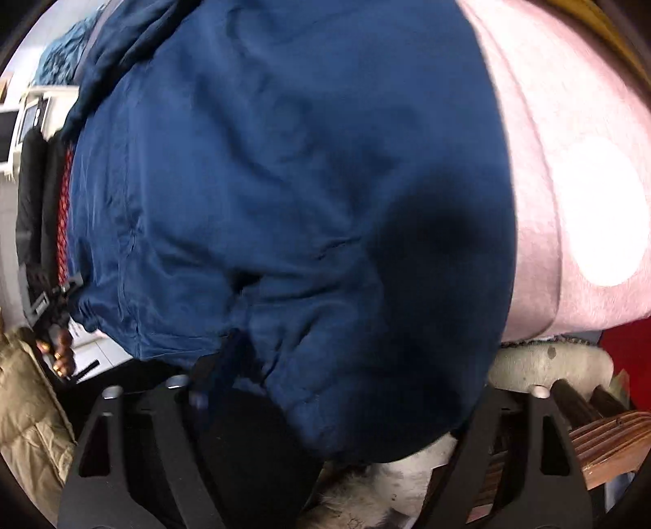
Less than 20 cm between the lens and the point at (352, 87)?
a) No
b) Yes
b
